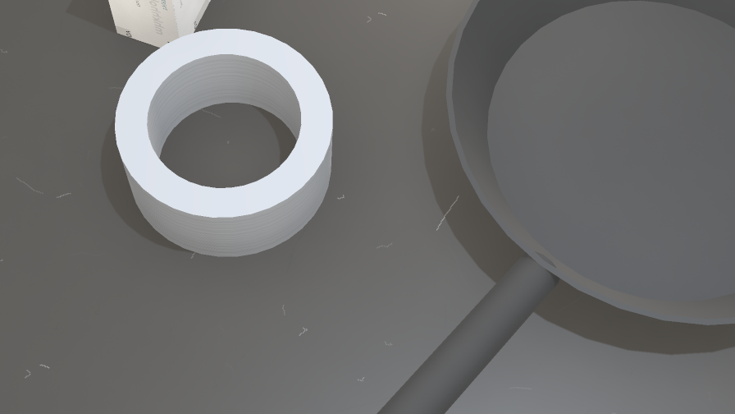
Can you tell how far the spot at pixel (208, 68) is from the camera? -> 58.0 cm.
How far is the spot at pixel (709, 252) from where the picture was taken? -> 58.4 cm.
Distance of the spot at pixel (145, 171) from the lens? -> 54.0 cm.
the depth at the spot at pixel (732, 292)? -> 57.5 cm.
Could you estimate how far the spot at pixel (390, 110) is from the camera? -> 61.6 cm.
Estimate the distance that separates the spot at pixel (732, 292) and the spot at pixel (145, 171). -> 30.3 cm.
